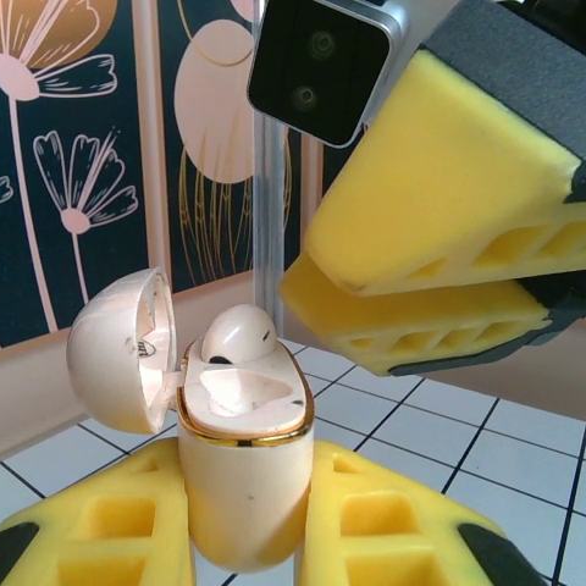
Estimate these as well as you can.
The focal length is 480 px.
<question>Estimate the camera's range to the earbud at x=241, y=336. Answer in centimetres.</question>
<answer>9.0 centimetres</answer>
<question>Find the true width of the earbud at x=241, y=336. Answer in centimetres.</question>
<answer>1.4 centimetres</answer>
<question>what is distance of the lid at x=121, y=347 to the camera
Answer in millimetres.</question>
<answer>73 millimetres</answer>
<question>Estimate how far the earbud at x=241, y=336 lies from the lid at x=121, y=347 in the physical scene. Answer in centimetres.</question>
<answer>2.5 centimetres</answer>
